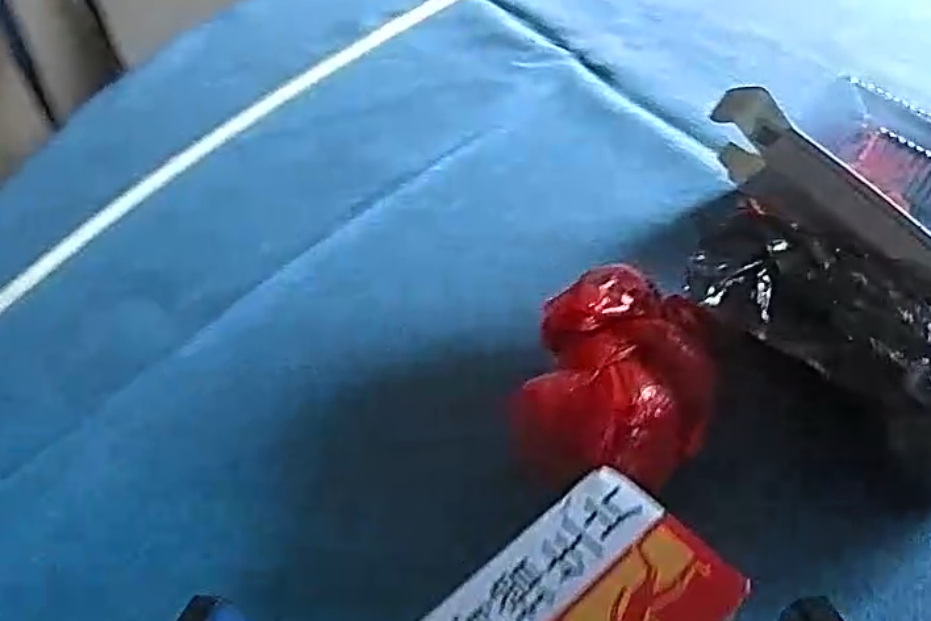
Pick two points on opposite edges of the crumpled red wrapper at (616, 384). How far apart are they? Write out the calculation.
Physical span: about 4.6 cm
Opposite edges: (550, 361), (709, 417)
Apparent span = sqrt((709 - 550)^2 + (417 - 361)^2) = 169 px
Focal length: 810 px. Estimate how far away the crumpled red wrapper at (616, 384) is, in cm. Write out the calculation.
Distance = focal length * physical span / apparent span = 810 * 4.6 / 169 = 22.0 cm
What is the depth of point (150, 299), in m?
0.318
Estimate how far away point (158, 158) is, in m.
0.395
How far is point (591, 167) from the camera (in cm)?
34.6
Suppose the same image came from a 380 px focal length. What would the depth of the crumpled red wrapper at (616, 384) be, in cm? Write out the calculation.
Distance = focal length * physical span / apparent span = 380 * 4.6 / 169 = 10.3 cm
